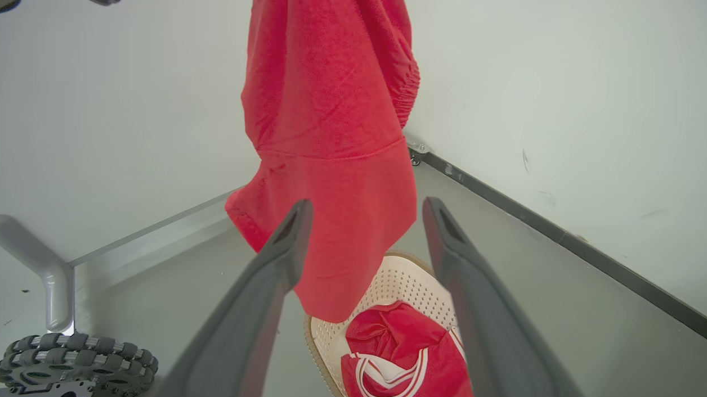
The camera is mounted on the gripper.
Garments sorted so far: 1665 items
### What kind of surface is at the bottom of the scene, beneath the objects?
A plain grey floor

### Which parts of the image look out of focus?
The gripper fingers in the foreground

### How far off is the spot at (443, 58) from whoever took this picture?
The spot at (443, 58) appears at a camera distance of 74.1 centimetres.

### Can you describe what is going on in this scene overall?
A red garment hangs down in front of the camera, between two dark, blurry gripper fingers. Below it, a cream perforated basket holds more red fabric with white stripes. Pale walls surround a grey floor, and part of a roller-edged wheel shows at the lower left.

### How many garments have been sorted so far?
1665 items

